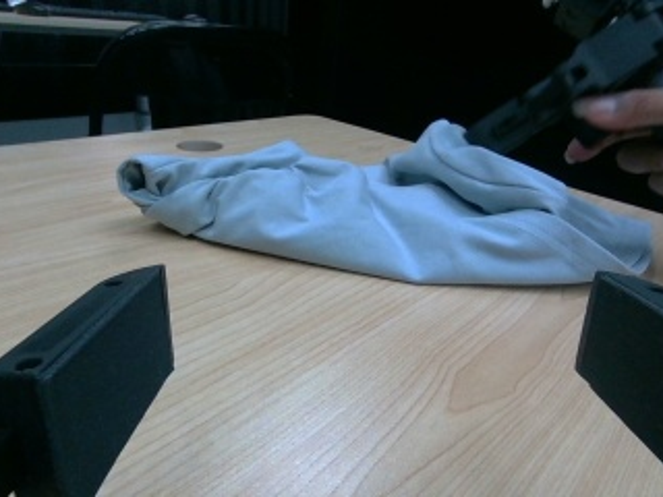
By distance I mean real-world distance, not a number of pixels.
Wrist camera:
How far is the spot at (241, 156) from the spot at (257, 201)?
About 42 millimetres
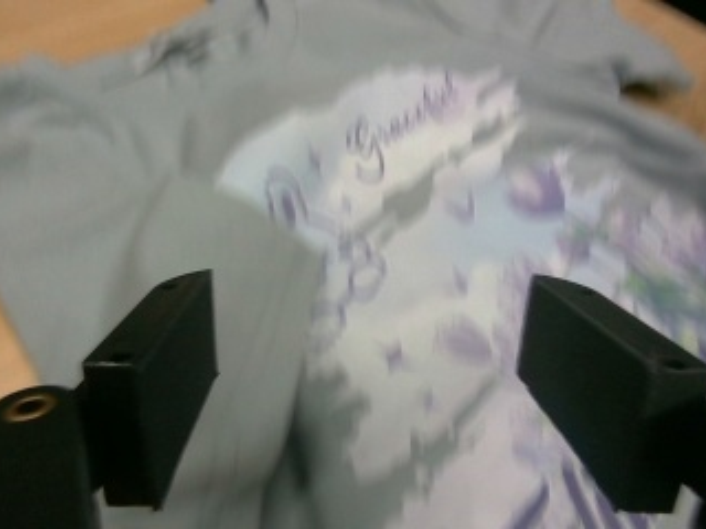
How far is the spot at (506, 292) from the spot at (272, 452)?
About 119 millimetres
